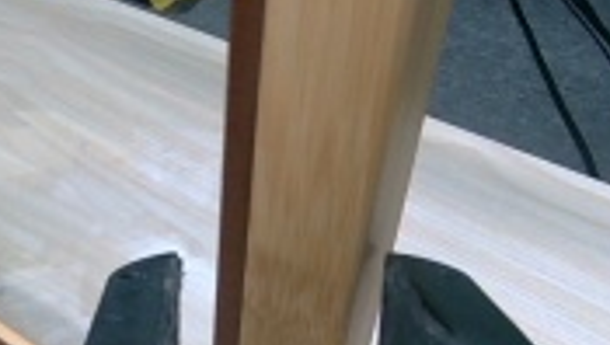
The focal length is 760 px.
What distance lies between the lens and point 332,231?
0.281 feet

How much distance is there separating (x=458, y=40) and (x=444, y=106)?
0.523ft

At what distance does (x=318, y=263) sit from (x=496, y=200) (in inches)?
9.94

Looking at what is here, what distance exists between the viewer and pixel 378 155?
0.079m

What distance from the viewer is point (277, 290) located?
0.093 m

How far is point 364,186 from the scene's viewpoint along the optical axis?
3.20 inches

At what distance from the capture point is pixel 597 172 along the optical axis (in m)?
1.159

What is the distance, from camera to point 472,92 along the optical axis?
1.283 meters

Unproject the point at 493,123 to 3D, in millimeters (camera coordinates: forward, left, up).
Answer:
(1235, -288, 72)

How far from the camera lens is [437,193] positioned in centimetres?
33.3

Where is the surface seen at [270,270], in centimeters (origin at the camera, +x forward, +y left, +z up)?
(9.2, 0.4, -1.2)

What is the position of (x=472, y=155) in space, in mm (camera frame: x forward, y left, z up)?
(346, -72, 7)

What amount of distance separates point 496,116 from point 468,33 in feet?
0.654

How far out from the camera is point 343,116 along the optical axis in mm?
78

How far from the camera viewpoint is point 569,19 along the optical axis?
1380mm
